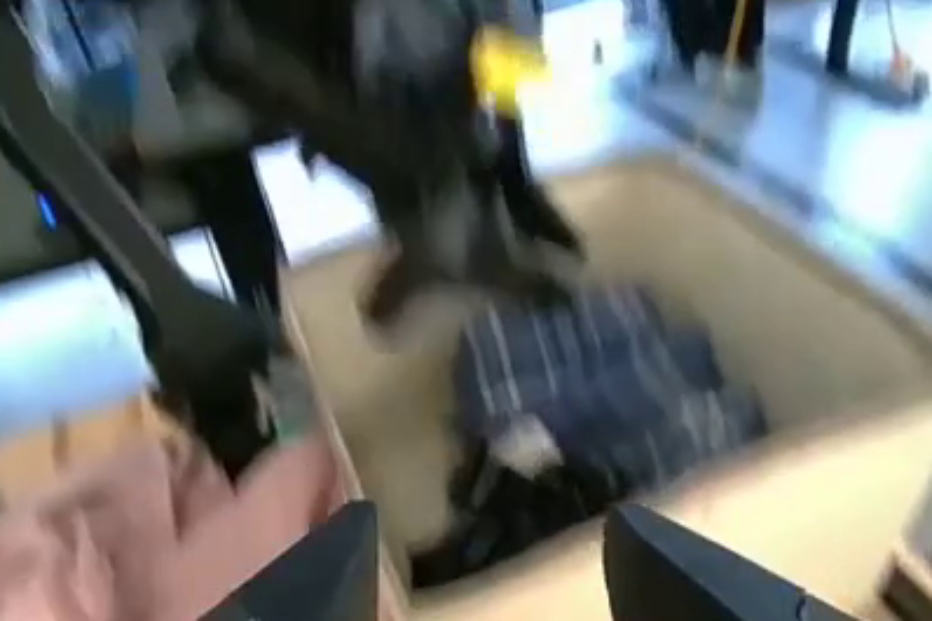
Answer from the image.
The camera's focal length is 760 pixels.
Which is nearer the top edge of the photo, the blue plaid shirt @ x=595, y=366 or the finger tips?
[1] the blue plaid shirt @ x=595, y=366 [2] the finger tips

1

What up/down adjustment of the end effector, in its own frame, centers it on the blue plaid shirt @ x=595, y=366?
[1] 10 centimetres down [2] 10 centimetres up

1

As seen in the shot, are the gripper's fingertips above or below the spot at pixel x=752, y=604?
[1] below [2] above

2

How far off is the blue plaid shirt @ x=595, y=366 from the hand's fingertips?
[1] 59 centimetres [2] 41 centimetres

2

